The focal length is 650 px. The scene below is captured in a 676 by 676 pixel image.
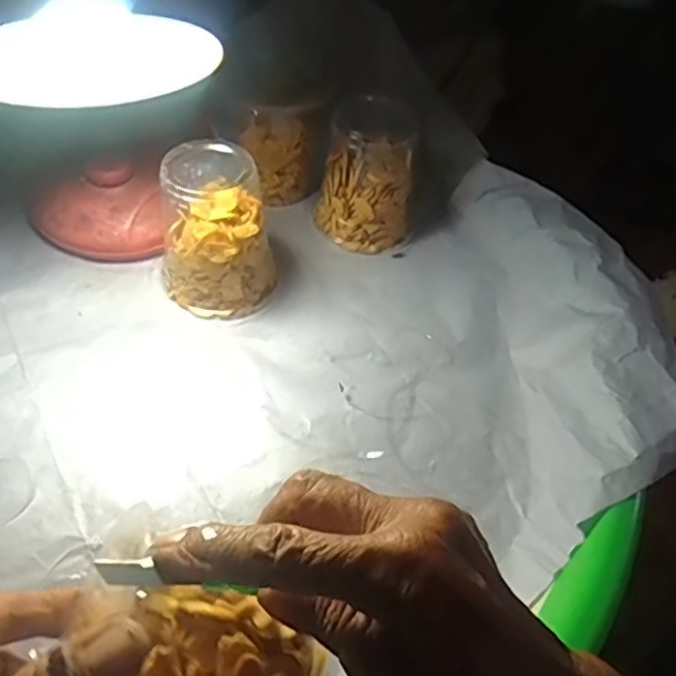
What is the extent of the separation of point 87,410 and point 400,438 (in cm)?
17.7

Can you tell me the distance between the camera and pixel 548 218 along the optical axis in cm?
44.2

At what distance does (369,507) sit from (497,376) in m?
0.210

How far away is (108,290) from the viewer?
43.5cm

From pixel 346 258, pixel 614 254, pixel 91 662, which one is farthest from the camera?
pixel 346 258

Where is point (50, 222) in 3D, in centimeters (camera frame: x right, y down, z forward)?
(-19.6, -7.9, 44.4)

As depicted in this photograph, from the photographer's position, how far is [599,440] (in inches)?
13.40

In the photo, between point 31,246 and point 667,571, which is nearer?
point 667,571

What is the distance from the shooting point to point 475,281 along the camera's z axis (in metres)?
0.455

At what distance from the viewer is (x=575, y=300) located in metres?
0.406

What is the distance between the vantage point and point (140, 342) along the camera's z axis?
1.347ft

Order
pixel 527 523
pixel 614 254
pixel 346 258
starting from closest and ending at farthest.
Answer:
pixel 527 523 → pixel 614 254 → pixel 346 258

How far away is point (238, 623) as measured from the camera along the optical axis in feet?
0.795

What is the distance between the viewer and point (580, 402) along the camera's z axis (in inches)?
14.25

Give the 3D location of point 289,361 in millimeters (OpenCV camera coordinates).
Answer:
(-30, 15, 399)

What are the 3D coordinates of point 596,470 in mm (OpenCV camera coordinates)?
(129, 66, 325)

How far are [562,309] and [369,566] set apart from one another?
0.269 meters

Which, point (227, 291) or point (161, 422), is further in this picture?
point (227, 291)

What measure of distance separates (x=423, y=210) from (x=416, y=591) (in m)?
0.364

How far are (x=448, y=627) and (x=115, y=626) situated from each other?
9.9 centimetres

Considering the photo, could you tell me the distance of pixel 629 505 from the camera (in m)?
0.308

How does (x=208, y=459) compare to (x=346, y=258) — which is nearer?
(x=208, y=459)

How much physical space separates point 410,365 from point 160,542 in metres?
0.218
